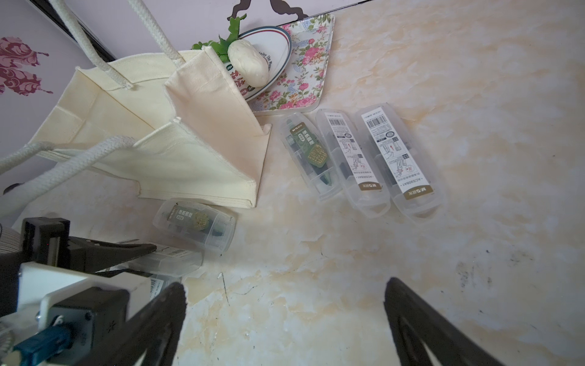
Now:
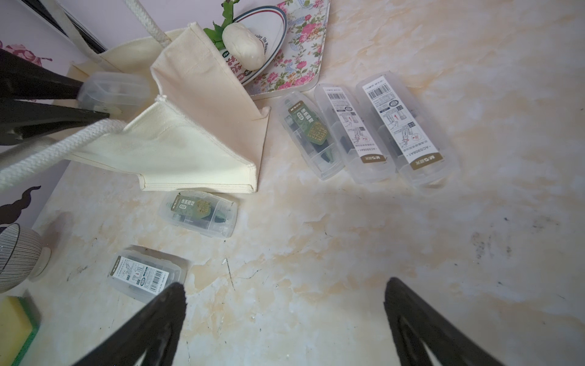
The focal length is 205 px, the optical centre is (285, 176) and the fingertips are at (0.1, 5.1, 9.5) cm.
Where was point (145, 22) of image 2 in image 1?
[160, 41]
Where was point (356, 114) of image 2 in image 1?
[354, 141]
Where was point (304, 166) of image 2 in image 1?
[303, 186]
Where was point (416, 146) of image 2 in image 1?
[410, 177]
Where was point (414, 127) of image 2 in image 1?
[408, 159]
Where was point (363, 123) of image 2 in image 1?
[361, 150]
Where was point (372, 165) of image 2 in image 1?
[369, 192]
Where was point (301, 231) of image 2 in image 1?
[297, 250]
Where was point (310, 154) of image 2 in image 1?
[309, 175]
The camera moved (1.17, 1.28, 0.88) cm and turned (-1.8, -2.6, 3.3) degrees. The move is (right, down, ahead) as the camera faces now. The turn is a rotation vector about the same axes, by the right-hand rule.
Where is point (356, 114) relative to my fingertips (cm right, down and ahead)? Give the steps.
In image 1: (354, 141)
Lens distortion: small, but non-square pixels can throw off triangulation
Estimated depth ≈ 22.4 cm
Right of the camera ≈ 7.8 cm
Down from the camera ≈ -6.3 cm
From the fingertips = (right, down, depth) - fingertips = (7.8, -6.3, 22.4) - (0.1, 5.1, 9.5) = (7.7, -11.4, 12.9) cm
Between the fingers? no
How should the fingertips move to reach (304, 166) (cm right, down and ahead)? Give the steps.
In image 1: (303, 186)
Lens distortion: small, but non-square pixels can throw off triangulation
Estimated depth ≈ 24.9 cm
Right of the camera = (x - centre x) × depth / focal length = (304 - 285) × 24.9 / 205 = 2.3 cm
Down from the camera = (y - centre y) × depth / focal length = (166 - 176) × 24.9 / 205 = -1.2 cm
From the fingertips = (right, down, depth) - fingertips = (2.3, -1.2, 24.9) - (0.1, 5.1, 9.5) = (2.2, -6.3, 15.4) cm
Between the fingers? no
